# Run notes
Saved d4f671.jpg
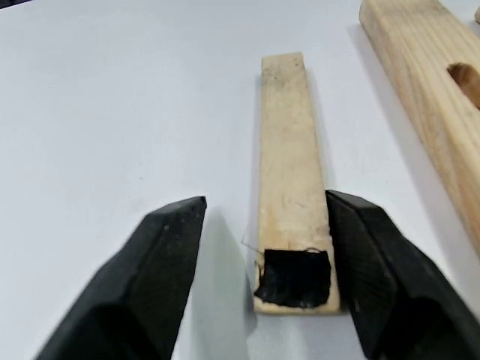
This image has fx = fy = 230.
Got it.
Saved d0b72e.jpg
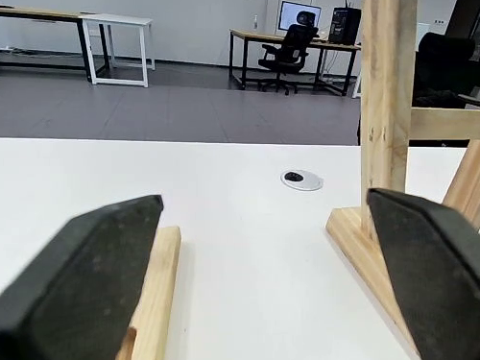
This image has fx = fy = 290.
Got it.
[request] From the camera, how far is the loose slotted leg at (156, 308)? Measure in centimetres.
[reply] 20.7 centimetres
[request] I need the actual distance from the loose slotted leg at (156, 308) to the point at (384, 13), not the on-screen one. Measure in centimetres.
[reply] 25.8 centimetres
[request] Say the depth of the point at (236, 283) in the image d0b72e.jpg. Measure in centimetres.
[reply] 25.6 centimetres
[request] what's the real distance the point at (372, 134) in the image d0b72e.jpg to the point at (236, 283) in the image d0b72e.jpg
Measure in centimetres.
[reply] 17.1 centimetres
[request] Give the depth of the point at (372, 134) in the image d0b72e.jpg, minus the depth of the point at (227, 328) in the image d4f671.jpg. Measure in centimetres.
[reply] 14.9 centimetres
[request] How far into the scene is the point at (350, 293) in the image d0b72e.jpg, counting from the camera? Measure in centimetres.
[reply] 25.9 centimetres
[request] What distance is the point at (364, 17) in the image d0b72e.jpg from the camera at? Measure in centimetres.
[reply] 21.3 centimetres
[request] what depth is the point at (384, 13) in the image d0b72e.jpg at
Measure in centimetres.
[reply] 19.6 centimetres
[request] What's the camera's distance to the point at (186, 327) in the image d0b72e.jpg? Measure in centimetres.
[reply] 21.4 centimetres
